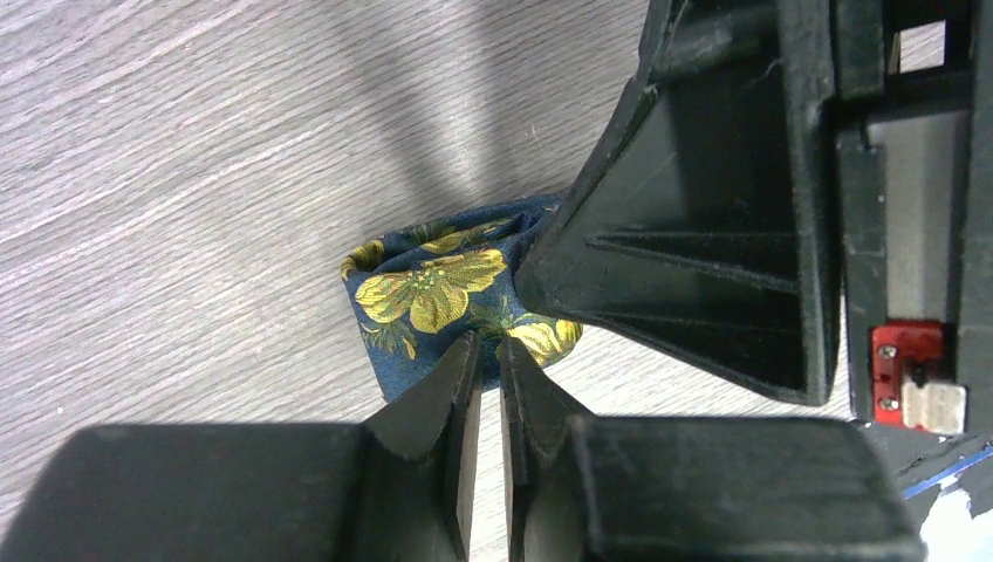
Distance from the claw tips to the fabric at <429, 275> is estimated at 29 millimetres.
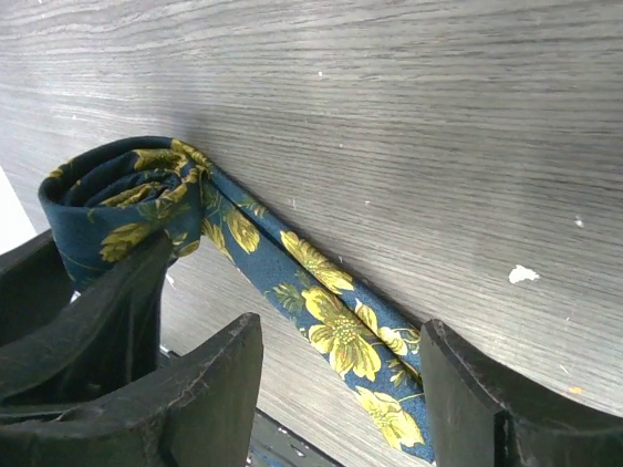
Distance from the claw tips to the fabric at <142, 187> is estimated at 133 millimetres.
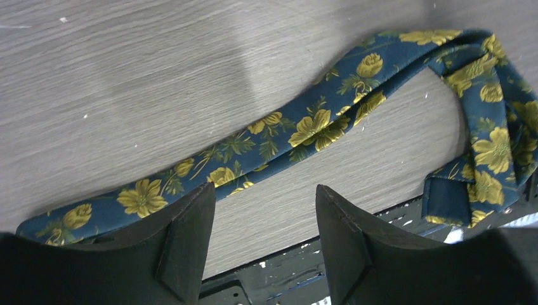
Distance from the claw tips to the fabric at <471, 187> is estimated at 292 millimetres.
